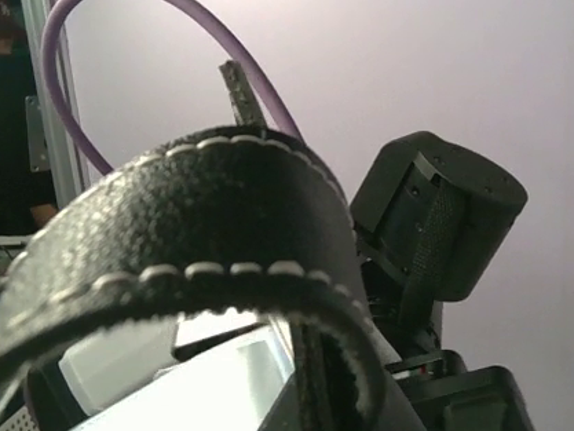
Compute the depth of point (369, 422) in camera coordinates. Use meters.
0.072
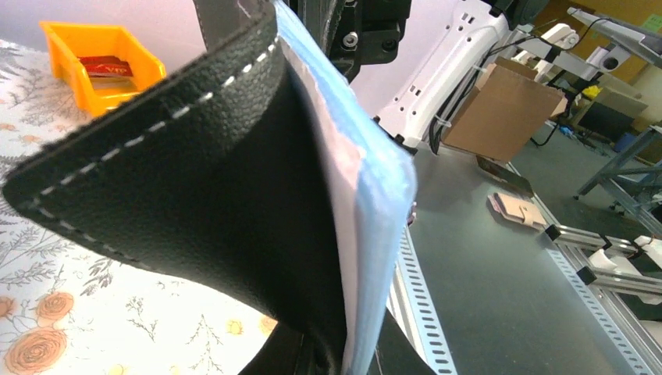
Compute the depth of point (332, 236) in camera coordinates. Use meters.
0.064
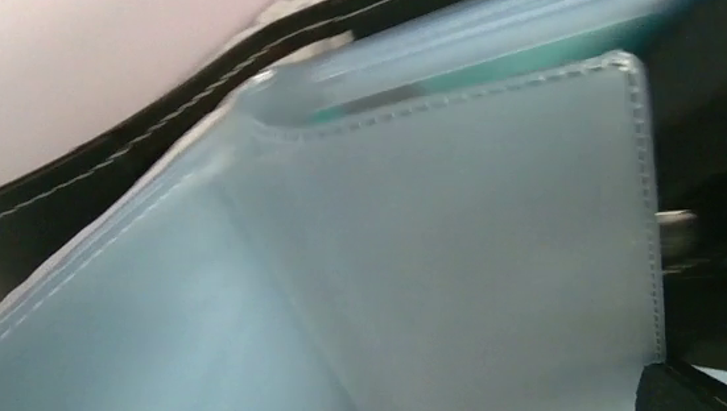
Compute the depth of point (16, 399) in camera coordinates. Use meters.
0.074
